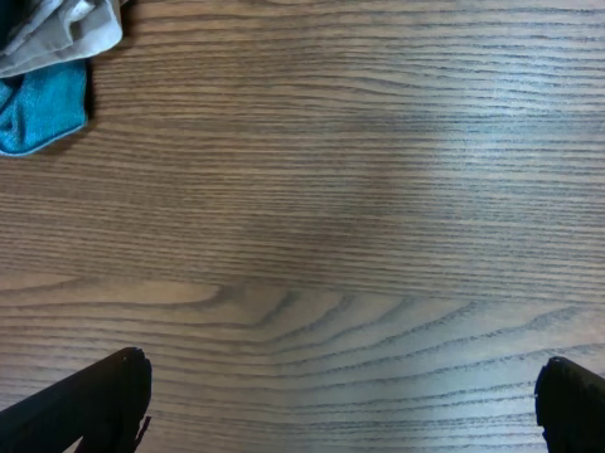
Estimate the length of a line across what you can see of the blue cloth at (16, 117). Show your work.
Actual size ~ 3.6 cm
Edge pixels: (6, 79), (26, 154)
Apparent size = sqrt((26 - 6)**2 + (154 - 79)**2) = 78 px
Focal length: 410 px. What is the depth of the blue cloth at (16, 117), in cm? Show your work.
Distance = focal length * actual size / apparent size = 410 * 3.6 / 78 = 18.9 cm
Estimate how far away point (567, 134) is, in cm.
18.6
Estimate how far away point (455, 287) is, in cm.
20.4
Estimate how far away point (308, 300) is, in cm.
21.8
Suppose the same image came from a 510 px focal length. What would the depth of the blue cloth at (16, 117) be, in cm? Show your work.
Distance = focal length * actual size / apparent size = 510 * 3.6 / 78 = 23.5 cm
